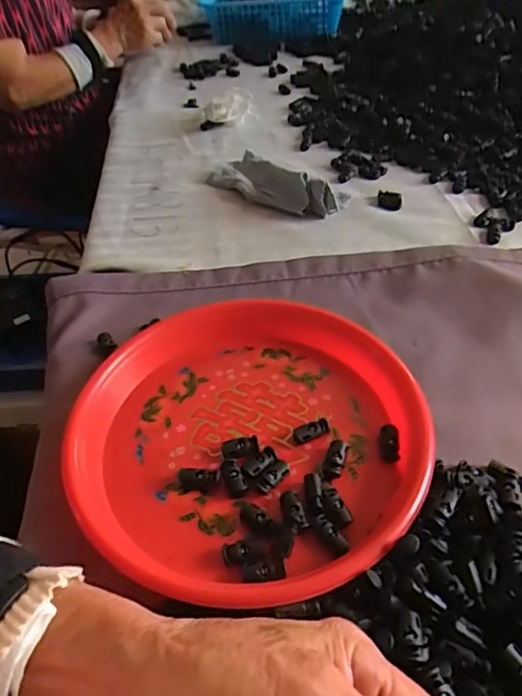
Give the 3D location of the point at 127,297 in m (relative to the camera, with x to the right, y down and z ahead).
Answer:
(-0.132, -0.050, 0.540)

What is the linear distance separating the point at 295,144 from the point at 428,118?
7.30 inches

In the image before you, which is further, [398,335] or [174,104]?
[174,104]

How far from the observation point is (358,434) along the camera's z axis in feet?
1.348

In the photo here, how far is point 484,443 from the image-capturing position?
40.5 cm

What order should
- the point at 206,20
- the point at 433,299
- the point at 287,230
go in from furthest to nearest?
the point at 206,20
the point at 287,230
the point at 433,299

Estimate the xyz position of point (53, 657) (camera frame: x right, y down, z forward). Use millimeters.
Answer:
(-78, 117, 205)

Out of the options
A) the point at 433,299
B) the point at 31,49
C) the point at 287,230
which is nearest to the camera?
the point at 433,299

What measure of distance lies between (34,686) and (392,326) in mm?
386

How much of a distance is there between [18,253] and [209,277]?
0.678 meters

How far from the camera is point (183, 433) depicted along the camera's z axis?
1.381 feet

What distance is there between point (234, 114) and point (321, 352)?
1.607 ft

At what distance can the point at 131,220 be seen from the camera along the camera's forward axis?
0.648 meters

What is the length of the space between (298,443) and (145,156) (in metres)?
0.534

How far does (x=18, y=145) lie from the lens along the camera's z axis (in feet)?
3.260

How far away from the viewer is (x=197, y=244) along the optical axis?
0.611 meters

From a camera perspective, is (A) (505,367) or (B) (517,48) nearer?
(A) (505,367)

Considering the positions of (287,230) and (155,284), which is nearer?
(155,284)

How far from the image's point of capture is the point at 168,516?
1.223 ft

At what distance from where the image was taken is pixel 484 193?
2.103ft

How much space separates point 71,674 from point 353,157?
2.192 ft

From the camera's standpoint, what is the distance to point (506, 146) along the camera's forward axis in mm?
696

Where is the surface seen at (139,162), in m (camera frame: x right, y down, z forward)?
(-0.170, -0.259, 0.760)
